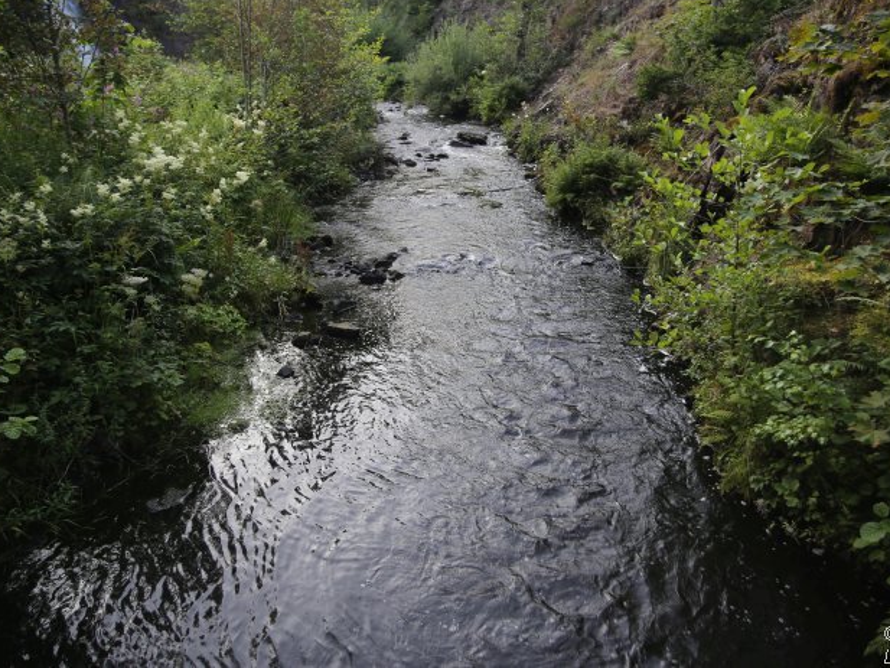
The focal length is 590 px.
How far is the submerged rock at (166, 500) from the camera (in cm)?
460.9
